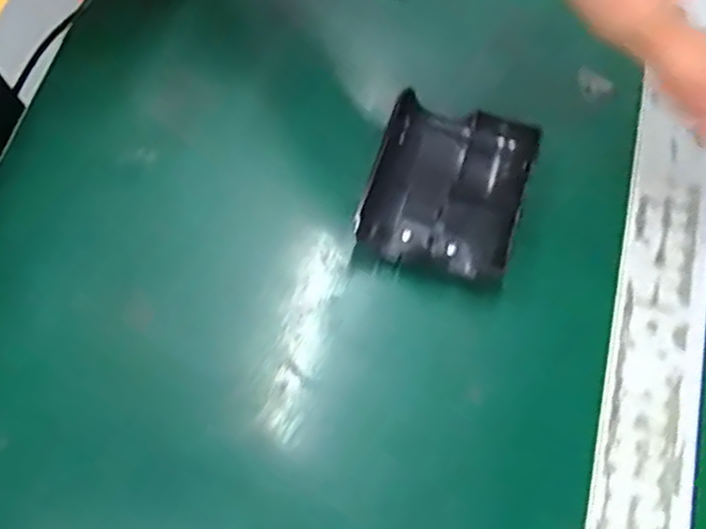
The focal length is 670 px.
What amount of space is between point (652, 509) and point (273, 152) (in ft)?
0.82

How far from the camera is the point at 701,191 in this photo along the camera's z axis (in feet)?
1.10

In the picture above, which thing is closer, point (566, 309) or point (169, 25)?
point (566, 309)

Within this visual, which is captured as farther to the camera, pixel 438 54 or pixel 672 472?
pixel 438 54

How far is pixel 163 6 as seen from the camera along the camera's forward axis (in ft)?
1.17

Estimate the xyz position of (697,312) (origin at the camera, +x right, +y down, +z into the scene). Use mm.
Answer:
(157, 22, 317)

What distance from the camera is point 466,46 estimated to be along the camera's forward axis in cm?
36.1

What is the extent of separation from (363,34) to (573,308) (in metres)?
0.18

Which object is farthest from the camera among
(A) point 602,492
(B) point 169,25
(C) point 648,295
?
(B) point 169,25

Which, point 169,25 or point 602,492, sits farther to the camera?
point 169,25

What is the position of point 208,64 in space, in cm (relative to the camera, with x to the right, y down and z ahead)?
(-8.0, -11.0, 36.7)

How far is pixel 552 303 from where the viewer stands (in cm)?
31.8

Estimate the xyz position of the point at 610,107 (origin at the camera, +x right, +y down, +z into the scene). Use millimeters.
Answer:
(132, -81, 355)

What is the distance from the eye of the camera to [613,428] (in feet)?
0.97

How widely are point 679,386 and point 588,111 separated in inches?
5.71

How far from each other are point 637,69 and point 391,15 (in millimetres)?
128

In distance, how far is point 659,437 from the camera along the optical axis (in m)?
0.29

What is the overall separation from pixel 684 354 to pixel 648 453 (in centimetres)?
4.9

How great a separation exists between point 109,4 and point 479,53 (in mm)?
199

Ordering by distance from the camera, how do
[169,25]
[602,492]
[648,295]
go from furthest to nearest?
[169,25] > [648,295] > [602,492]

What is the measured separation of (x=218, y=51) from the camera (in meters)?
0.37

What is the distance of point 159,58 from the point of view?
1.188 feet

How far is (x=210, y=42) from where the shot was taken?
364mm
